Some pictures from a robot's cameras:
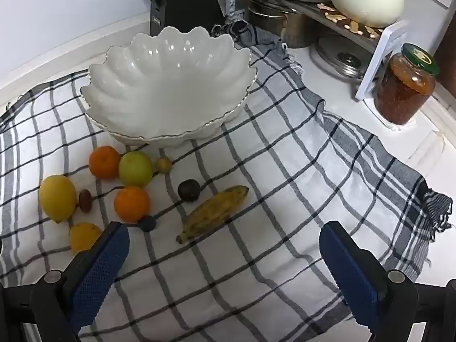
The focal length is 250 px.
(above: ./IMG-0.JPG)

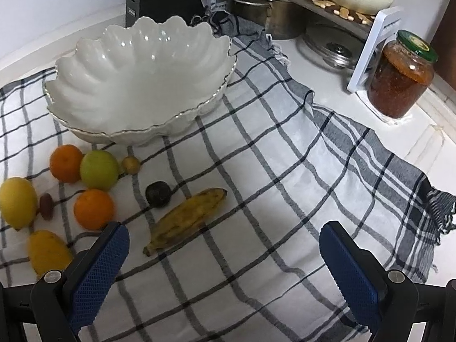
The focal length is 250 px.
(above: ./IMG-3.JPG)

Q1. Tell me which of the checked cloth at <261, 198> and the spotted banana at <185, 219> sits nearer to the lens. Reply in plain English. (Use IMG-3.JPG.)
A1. Closer: the spotted banana

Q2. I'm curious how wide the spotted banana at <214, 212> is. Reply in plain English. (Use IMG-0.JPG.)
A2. The spotted banana at <214, 212>: about 0.036 m.

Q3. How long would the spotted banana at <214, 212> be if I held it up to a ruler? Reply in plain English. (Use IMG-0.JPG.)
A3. close to 0.107 m

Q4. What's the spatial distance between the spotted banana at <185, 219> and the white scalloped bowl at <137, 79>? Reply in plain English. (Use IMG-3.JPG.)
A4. The distance is about 0.265 m.

